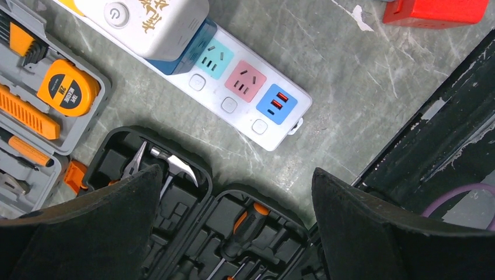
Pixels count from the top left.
> If this photo were printed on thin paper and viewed from the front, which side would the tool case at (23, 69) be on, right or left?
left
> Should someone behind the camera, looking the same way, grab the tool case at (23, 69) with their left or right hand if they want to reach across their body?
right
> After mirroring the image top-to-bottom, which would appear higher, the white plug at (153, 25) or the white socket strip at (205, 88)?
the white socket strip
> If I draw an arrow from the white plug at (153, 25) to the gripper, does it point right or left?
right
